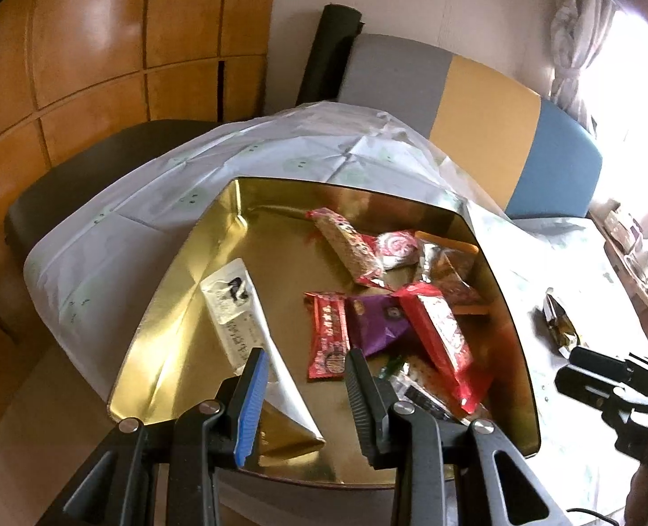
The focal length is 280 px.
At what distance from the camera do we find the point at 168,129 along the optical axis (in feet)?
1.898

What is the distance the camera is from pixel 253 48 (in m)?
0.996

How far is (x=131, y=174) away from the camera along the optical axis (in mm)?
376

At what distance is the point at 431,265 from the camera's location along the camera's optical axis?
0.266 m

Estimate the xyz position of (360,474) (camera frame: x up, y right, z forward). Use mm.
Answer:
(-138, 27, 140)

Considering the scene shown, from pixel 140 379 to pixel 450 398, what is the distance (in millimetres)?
215

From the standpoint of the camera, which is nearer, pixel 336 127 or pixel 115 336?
pixel 115 336

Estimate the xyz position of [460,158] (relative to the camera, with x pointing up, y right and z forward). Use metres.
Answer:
(0.391, 0.504, 0.875)

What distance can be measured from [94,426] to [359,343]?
222mm

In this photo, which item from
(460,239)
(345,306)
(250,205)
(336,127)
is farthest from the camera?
(336,127)

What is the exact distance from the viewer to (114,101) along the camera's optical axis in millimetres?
533

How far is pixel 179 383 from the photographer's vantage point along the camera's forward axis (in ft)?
0.545

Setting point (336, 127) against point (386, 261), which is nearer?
point (386, 261)

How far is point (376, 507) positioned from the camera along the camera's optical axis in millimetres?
125

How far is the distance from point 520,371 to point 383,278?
14.9cm

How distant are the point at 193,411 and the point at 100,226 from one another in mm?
344

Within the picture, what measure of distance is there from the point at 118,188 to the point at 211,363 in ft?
1.174

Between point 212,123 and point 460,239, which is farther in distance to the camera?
point 212,123

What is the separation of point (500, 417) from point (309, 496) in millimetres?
162

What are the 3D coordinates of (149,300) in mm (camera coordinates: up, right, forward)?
(-32, -161, 216)

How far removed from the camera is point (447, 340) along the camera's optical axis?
188mm

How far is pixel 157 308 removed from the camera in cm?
16.2

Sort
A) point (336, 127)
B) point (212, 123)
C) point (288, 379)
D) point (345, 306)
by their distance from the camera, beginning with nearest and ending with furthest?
point (288, 379) < point (345, 306) < point (212, 123) < point (336, 127)
